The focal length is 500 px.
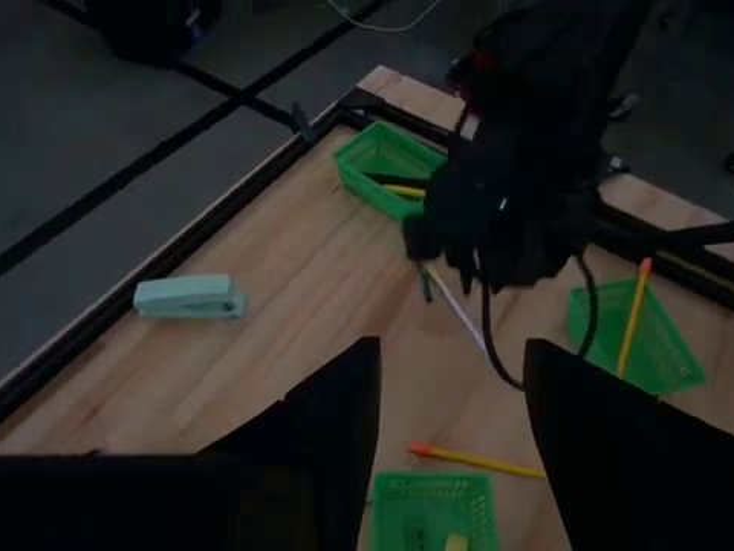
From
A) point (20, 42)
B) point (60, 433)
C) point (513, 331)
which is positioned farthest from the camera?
point (20, 42)

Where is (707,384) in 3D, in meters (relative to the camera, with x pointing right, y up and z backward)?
(0.433, -0.139, -0.586)

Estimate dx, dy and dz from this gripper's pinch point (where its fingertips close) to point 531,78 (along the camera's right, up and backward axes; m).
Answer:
(0.099, 0.162, -0.241)

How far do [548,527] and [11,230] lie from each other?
1.894m

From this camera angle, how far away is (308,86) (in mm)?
2299

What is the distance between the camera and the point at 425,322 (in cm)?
62.5

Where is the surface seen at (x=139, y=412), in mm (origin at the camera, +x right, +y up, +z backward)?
(-240, -146, -549)

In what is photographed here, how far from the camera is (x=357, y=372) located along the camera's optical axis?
8.5 cm

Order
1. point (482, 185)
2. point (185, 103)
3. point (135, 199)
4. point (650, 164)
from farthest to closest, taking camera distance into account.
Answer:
point (185, 103), point (650, 164), point (135, 199), point (482, 185)

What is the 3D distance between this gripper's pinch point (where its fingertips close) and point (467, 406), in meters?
0.483

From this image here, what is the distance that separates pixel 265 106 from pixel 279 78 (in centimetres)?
21.3

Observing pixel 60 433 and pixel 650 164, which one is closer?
pixel 60 433

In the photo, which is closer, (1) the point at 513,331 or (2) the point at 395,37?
(1) the point at 513,331

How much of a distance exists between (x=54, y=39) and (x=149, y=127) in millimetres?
779

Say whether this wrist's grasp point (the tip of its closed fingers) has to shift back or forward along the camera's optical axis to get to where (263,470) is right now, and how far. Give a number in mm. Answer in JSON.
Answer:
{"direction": "back", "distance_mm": 65}

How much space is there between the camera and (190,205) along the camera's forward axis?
183.9 cm

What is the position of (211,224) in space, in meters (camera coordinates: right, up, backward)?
(-0.207, 0.069, -0.690)

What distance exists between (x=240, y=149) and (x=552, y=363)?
2078mm

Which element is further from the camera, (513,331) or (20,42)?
(20,42)

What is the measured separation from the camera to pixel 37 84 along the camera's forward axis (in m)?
2.179

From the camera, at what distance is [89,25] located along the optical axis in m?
2.453

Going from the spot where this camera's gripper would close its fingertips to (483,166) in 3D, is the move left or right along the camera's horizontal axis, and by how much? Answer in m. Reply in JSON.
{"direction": "right", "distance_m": 0.062}

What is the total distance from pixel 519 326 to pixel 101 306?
1.661ft

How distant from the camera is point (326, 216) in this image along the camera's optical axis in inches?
28.35

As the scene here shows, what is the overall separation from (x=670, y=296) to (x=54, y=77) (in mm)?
2494

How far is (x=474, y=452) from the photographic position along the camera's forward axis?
0.532m

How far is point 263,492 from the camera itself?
0.139 ft
